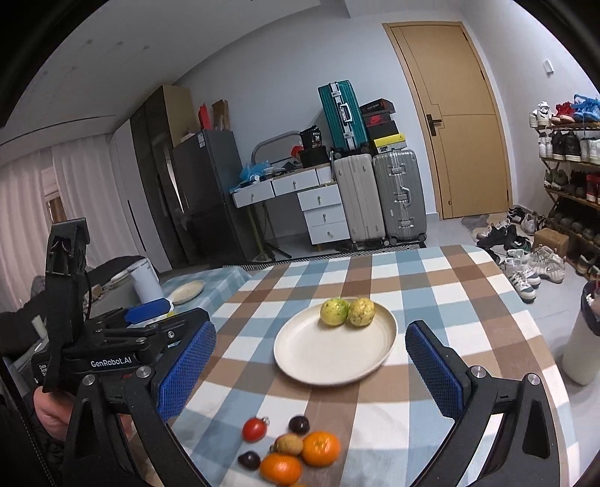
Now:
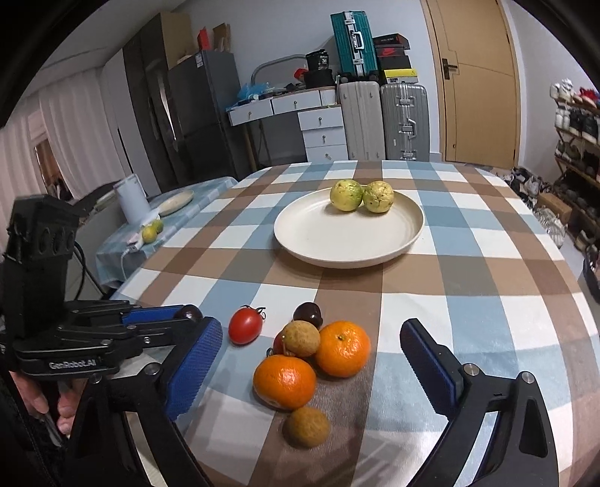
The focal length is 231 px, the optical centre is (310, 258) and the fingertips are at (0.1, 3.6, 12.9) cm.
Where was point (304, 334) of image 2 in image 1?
[290, 444]
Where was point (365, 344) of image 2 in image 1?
[336, 446]
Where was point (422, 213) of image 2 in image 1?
[396, 324]
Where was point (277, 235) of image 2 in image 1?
[276, 356]
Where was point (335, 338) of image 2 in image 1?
[313, 443]
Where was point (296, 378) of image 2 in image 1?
[286, 468]
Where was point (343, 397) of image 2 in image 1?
[322, 477]
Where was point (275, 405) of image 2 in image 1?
[275, 482]
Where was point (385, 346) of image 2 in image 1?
[354, 444]
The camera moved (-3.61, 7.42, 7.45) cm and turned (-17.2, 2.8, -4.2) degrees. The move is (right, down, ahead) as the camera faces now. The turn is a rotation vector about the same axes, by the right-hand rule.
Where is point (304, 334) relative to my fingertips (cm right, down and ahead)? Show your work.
In image 1: (290, 444)
Lens distortion: too large to triangulate
Depth ≈ 14.8 cm
Right of the camera ≈ -0.4 cm
Down from the camera ≈ 5.1 cm
Offset = (right, down, depth) - fingertips = (-0.4, 5.1, 14.8) - (0.1, 3.6, 12.9) = (-0.5, 1.5, 1.9) cm
If I closed now, would that point be between the fingertips? no
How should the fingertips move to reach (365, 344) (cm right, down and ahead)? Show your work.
In image 1: (336, 446)
Lens distortion: significant, but it mostly cancels in the depth
Without the rotation = (336, 446) rotated by (17.2, -2.8, 4.2) degrees = (312, 351)
Parallax in x = 312 - 365 = -53 px
Pixels from centre = 312 - 310 = 2 px
Depth = (focal length * move right - pixels from centre * move ahead) / parallax = (231 * (-3.61) - 2 * 7.45) / (-53) = (-833.91 - 14.9) / (-53) = -848.81 / (-53) = 16.0 cm
Right of the camera ≈ 4.1 cm
Down from the camera ≈ 6.4 cm
Offset = (right, down, depth) - fingertips = (4.1, 6.4, 16.0) - (0.1, 3.6, 12.9) = (4.0, 2.8, 3.1) cm
If I closed now, would that point be between the fingertips? no
